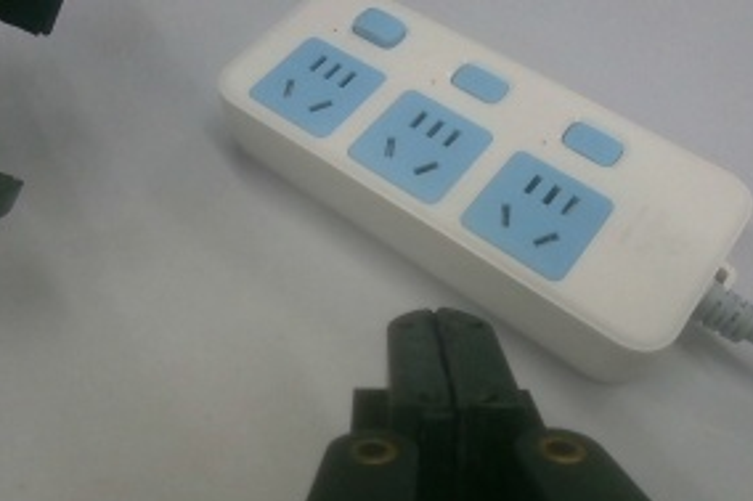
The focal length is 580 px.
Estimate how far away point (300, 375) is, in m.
0.181
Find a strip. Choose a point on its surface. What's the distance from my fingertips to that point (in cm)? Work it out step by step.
Where the fingertips would meet: at (429, 351), depth ≈ 11.2 cm
Strip: at (486, 186), depth ≈ 17.2 cm
Forward = object depth - fingertip depth = 17.2 - 11.2 = 6.0 cm
Right of the fingertips ≈ 2.2 cm
Down from the fingertips ≈ -4.6 cm
Distance = √(forward² + right² + down²) = √(6.0² + 2.2² + (-4.6)²) = 7.9 cm
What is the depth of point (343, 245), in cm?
19.9
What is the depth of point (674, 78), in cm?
22.9
